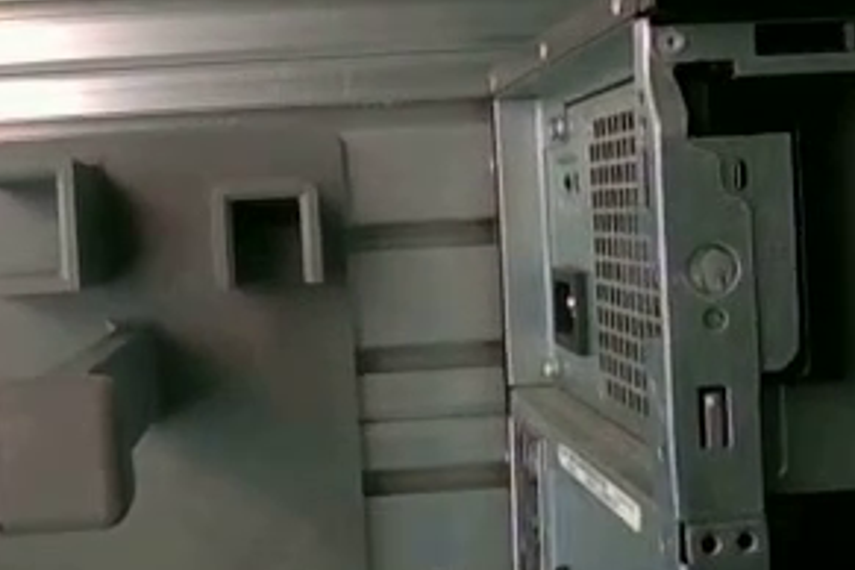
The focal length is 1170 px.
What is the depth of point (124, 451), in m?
0.236
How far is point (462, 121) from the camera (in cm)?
37.9
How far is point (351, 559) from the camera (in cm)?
37.2
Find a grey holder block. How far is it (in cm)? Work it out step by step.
Pixel: (60, 436)
Endpoints: (67, 362), (67, 530)
Size in pixels = 530 - 362 = 168 px
True size: about 3.3 cm
Depth = focal length * true size / size in pixels = 1170 * 3.3 / 168 = 23.0 cm
